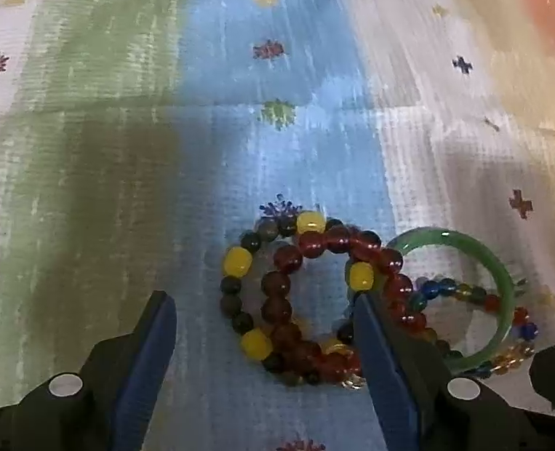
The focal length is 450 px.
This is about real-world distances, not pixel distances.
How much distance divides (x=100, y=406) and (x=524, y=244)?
0.744ft

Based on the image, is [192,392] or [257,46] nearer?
[192,392]

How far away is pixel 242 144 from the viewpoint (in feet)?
0.756

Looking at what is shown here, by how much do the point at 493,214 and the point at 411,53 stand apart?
0.123m

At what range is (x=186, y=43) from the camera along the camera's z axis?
0.259 metres

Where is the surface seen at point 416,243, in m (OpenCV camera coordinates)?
(0.070, 0.010, 0.219)

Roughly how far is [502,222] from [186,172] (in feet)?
0.567

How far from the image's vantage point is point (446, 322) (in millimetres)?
203

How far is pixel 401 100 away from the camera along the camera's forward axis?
0.255 m

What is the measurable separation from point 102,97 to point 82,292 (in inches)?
4.50

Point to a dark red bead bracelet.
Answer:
(315, 295)

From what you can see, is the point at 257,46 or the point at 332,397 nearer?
the point at 332,397

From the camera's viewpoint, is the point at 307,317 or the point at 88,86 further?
the point at 88,86

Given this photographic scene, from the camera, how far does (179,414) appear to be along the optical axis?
17.3cm

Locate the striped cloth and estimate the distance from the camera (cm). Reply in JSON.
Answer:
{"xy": [37, 76], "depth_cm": 23.5}

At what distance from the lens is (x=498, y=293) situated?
0.210m

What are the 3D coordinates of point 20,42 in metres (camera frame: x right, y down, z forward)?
(-0.171, -0.120, 0.245)

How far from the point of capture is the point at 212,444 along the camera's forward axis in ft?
0.554

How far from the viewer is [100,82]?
0.782ft
